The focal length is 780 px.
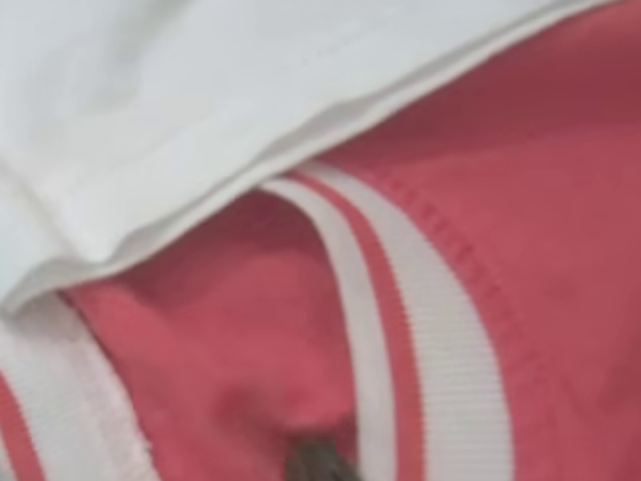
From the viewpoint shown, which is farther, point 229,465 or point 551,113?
point 551,113

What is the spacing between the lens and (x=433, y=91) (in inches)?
4.81

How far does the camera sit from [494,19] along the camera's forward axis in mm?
128

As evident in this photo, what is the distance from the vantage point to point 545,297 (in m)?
0.110

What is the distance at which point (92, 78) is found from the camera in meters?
0.122

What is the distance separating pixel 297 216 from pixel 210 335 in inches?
0.89

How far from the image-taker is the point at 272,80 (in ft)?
0.405

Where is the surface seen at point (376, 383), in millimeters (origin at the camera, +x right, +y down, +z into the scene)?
(7, 18, 102)

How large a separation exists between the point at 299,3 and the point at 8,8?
47 mm

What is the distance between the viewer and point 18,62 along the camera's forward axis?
12.3cm

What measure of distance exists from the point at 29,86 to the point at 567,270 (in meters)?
0.082

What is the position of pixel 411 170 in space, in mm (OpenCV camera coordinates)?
(12, -9, 123)

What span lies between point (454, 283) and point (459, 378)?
14 mm

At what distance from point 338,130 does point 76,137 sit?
3.8cm

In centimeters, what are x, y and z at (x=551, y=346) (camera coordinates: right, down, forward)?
(2.9, 1.4, 10.6)

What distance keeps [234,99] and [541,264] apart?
0.049m

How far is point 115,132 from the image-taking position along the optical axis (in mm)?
118

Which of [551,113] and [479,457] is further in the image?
[551,113]

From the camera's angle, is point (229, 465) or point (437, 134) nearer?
point (229, 465)

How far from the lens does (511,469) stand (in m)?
0.096

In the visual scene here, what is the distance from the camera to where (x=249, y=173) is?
11.3cm
